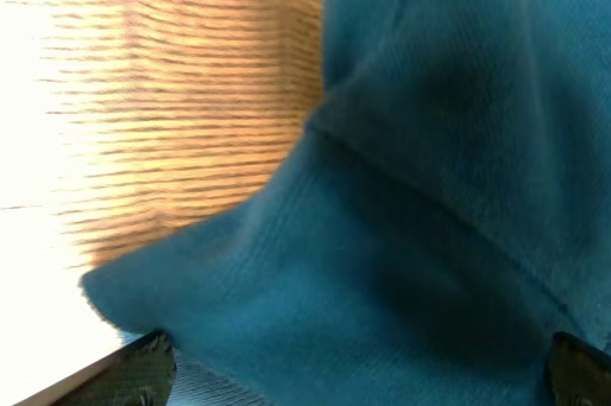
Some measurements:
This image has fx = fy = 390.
Question: Sideways adjustment for the blue knit fabric near (498, 205), in cm? Format: JSON Positive means right.
Answer: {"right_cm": 3.4}

Question: How much do I need to move up or down, in my own frame, to center the gripper on the blue knit fabric near (498, 205), in cm? Format: JSON Use signs: + is up.
Answer: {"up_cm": 3.3}

Question: How far forward, along the gripper's axis, is the blue knit fabric near (498, 205) from the tips of the jaws, in cm? Format: JSON
Answer: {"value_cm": 1.4}

